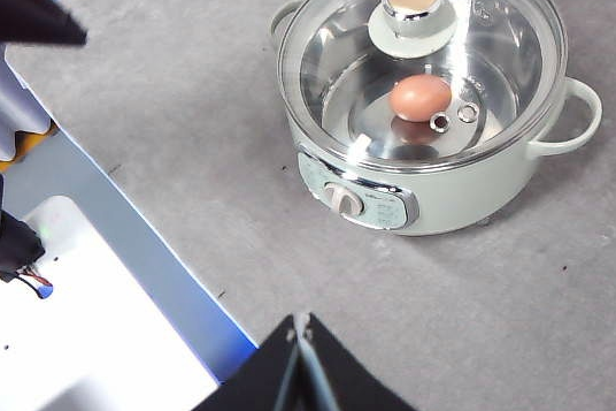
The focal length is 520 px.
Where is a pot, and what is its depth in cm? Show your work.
Location: (430, 183)
Edge pixels: (297, 151), (562, 23)
Size in the image = √((562 − 297)² + (151 − 23)²) = 294 px
Actual size ≈ 23.8 cm
Distance = focal length × actual size ÷ size in the image = 520 × 23.8 ÷ 294 = 42.1 cm
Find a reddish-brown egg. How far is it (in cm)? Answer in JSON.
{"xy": [421, 98], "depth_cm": 47.7}
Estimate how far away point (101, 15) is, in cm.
73.8
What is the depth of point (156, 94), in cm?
65.6
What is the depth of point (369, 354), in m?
0.475
